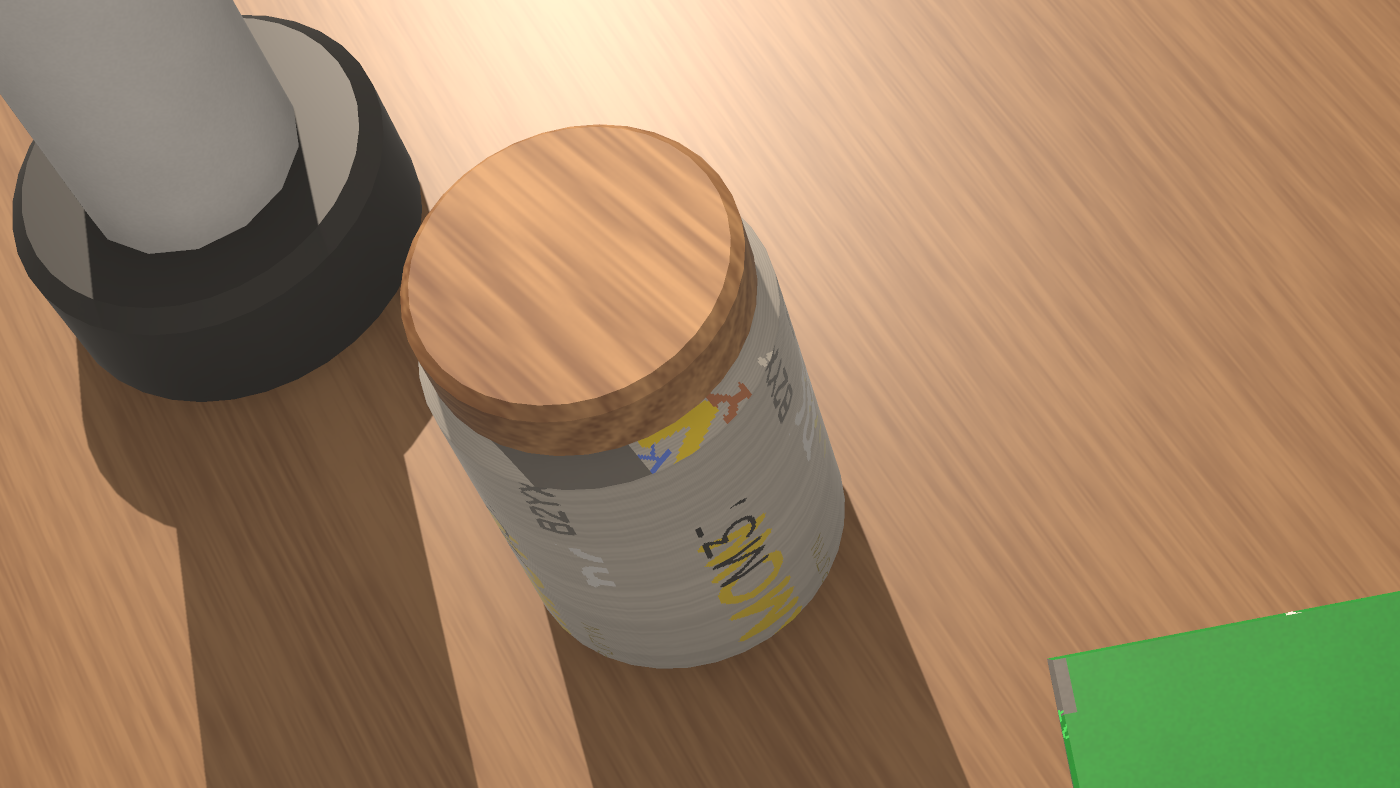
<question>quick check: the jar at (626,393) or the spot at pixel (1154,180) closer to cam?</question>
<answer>the jar at (626,393)</answer>
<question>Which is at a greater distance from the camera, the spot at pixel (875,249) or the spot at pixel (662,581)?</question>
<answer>the spot at pixel (875,249)</answer>
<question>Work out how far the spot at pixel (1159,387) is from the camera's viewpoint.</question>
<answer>18.8 in</answer>
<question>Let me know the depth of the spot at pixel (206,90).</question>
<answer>18.6 in</answer>
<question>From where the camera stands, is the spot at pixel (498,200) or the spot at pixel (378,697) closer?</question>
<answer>the spot at pixel (498,200)</answer>
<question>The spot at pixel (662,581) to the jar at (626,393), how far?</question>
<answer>2.2 in</answer>
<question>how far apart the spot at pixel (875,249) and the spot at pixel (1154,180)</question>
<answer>2.3 in</answer>
